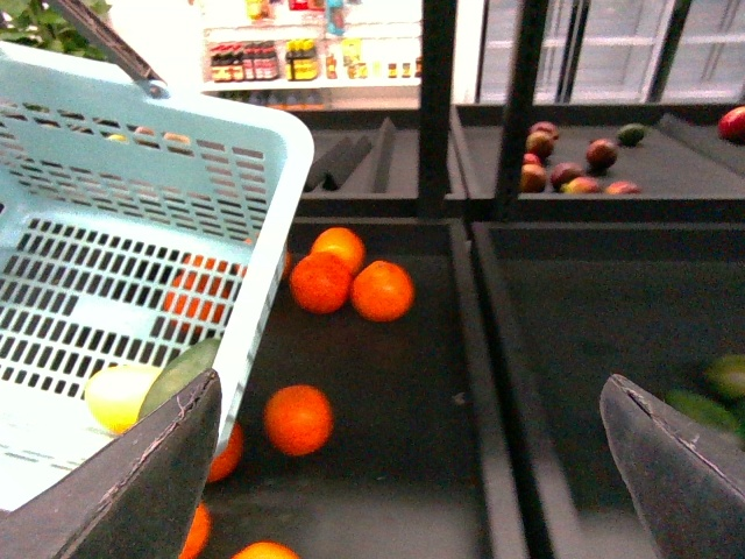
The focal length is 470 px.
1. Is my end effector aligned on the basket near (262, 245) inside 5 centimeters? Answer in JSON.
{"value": false}
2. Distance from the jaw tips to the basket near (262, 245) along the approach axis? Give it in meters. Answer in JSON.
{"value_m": 0.201}
